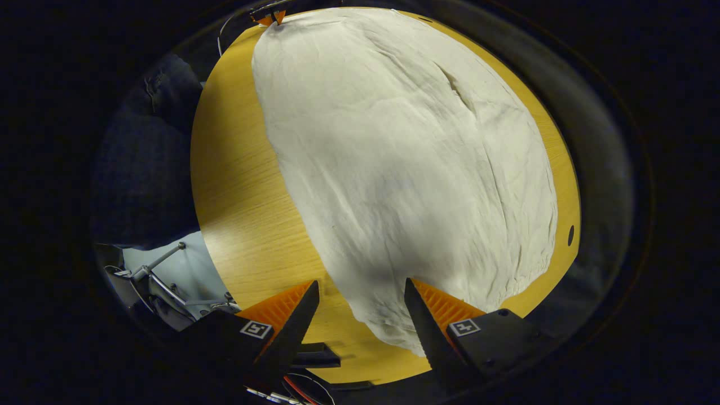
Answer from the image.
<question>20 cm: is the spot at pixel [332, 92] farther than that from the camera? True or false?</question>
<answer>false</answer>
<question>I want to know how far the spot at pixel [387, 307] is from the camera. A rough figure will do.</question>
<answer>13 cm</answer>
<question>Measure the spot at pixel [370, 75] to the spot at pixel [442, 273], straight line. A rough figure will do.</question>
<answer>21 cm</answer>
